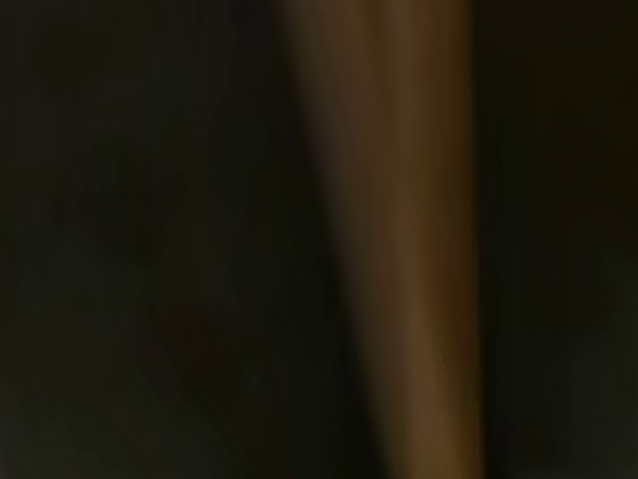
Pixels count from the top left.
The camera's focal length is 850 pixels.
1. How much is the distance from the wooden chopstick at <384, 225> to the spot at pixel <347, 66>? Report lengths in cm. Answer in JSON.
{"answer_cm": 1.5}
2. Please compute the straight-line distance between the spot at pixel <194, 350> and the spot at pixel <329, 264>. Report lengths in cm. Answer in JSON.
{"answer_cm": 1.7}
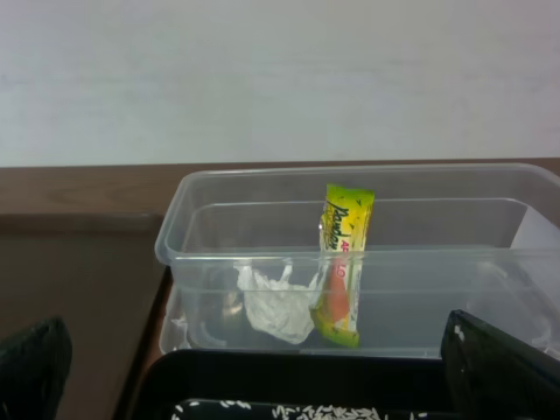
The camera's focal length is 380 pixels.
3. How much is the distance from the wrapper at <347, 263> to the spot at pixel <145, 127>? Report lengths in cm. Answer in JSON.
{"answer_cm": 45.9}
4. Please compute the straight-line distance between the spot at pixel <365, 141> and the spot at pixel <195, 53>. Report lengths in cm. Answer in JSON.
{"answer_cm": 29.0}
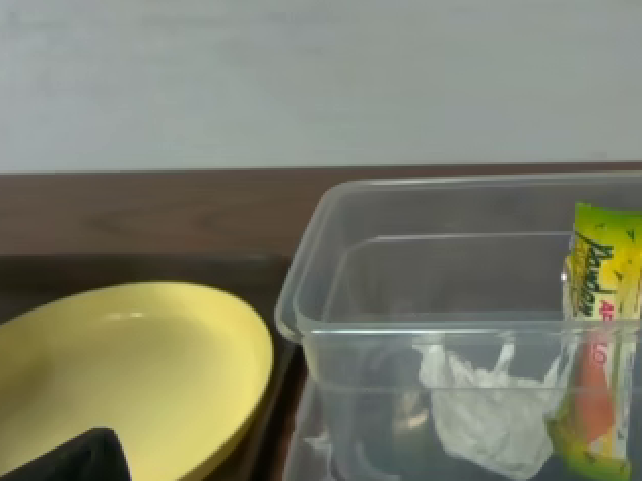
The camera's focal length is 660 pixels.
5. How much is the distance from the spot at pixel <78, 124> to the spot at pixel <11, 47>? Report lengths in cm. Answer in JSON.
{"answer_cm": 8.4}
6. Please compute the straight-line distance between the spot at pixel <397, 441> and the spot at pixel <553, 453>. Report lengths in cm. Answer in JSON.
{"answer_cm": 6.5}
